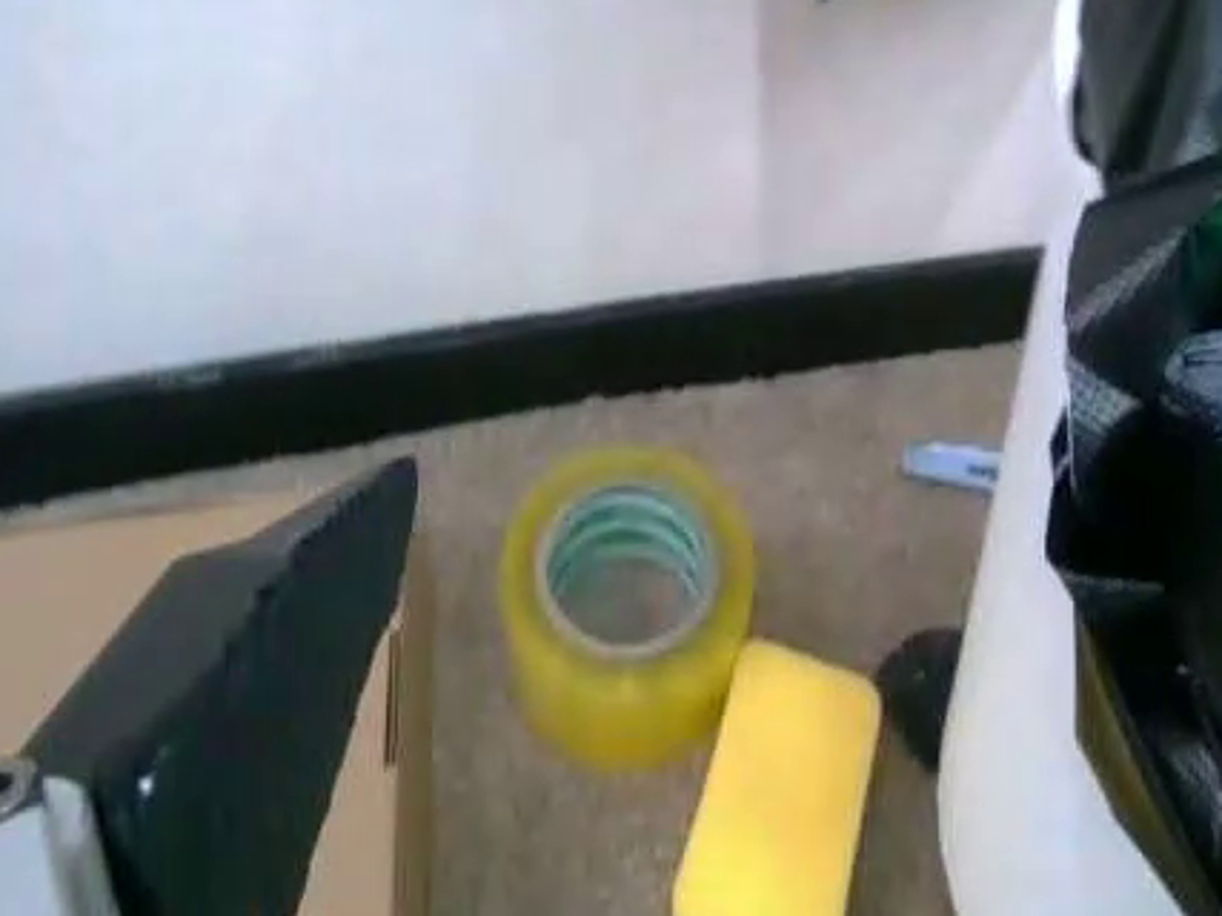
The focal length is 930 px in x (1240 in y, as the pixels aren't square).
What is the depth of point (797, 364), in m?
0.583
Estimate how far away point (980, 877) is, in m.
0.369
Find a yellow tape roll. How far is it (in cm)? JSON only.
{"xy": [622, 699], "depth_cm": 41.1}
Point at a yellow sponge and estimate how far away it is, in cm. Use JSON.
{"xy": [774, 843], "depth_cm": 38.7}
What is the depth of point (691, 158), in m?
0.498
